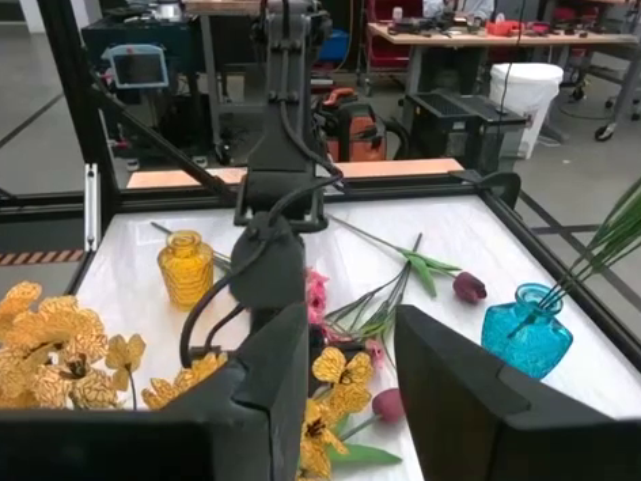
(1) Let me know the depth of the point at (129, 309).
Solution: around 0.60 metres
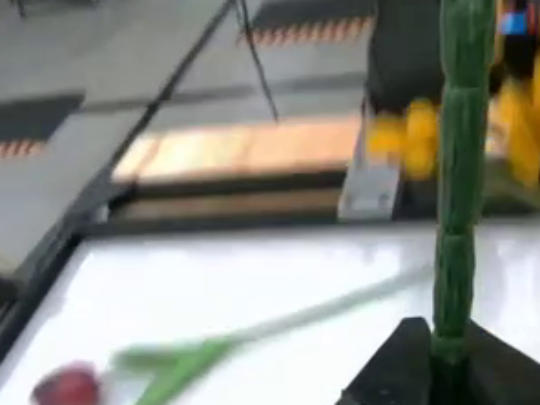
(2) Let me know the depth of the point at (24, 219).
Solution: around 2.57 metres
